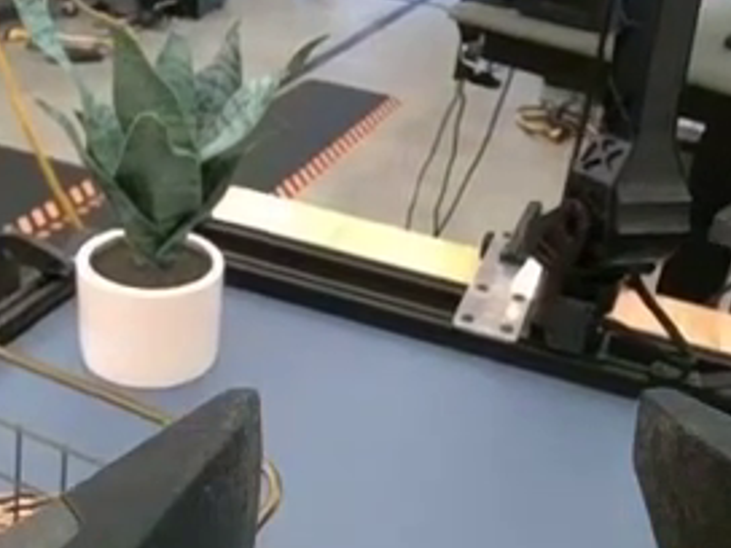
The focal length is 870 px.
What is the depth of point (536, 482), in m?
0.53
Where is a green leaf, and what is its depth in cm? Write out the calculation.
Position in the image: (227, 130)
Edges: (203, 153), (275, 81)
Size in the image = sqrt((275 - 203)^2 + (153 - 81)^2) = 102 px
True size ≈ 6.1 cm
Distance = focal length * true size / size in the image = 870 * 6.1 / 102 = 52.0 cm
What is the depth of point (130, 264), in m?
0.57
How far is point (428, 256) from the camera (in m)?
0.75
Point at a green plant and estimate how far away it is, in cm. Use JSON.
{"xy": [159, 141], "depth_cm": 48.1}
